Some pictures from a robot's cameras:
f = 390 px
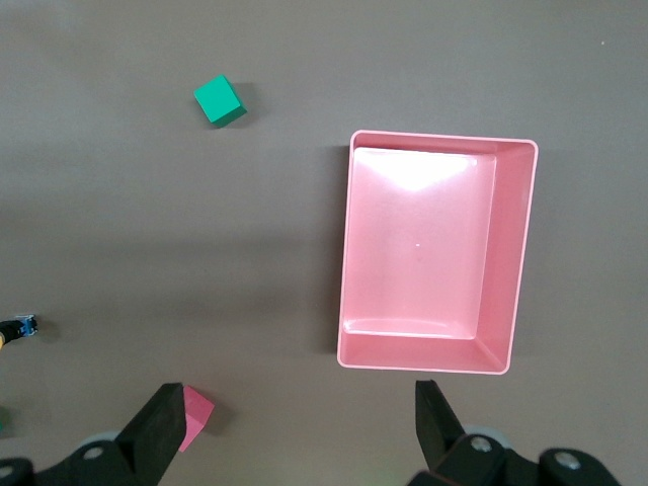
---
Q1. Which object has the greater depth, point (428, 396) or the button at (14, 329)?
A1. The button at (14, 329) is the more distant one.

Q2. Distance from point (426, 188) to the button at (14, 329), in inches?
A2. 26.3 in

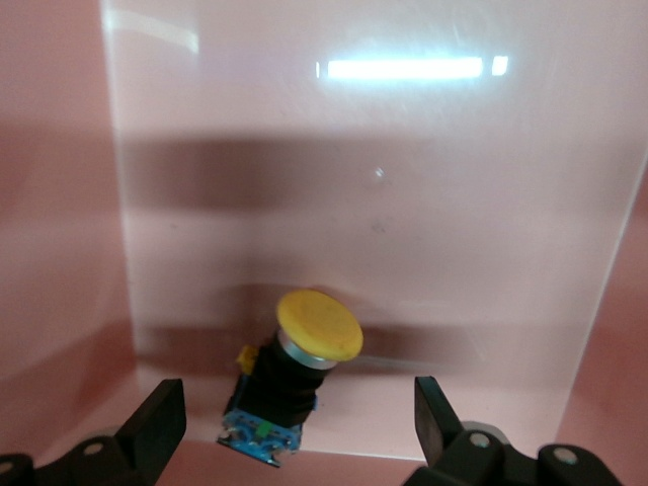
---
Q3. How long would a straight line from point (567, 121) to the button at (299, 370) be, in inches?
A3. Straight line: 5.8 in.

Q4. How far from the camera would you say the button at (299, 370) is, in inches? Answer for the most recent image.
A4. I'd say 6.5 in.

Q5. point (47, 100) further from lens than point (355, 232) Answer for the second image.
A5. no

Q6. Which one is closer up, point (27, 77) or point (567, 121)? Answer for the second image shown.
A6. Looks like point (27, 77).

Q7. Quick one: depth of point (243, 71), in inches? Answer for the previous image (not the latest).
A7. It's 22.8 in away.

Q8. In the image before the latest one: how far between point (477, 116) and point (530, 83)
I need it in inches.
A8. Approximately 3.5 in.

